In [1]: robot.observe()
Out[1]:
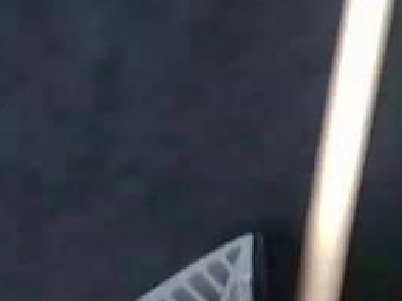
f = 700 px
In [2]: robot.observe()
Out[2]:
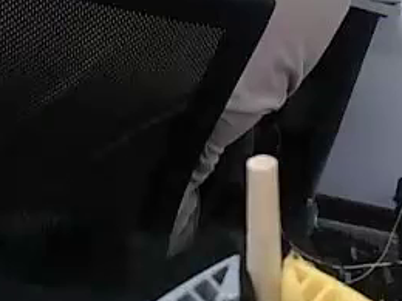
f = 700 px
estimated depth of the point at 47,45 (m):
0.576
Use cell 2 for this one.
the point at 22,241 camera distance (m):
0.753
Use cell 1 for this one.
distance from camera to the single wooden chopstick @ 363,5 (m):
0.130
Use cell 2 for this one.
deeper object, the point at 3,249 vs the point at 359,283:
point at 359,283
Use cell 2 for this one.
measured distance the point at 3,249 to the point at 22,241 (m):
0.019
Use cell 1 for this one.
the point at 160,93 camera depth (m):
0.138
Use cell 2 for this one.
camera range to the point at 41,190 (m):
0.705
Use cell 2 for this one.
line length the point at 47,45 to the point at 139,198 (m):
0.218
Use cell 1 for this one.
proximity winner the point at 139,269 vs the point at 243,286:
point at 243,286
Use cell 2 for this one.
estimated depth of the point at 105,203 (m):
0.729
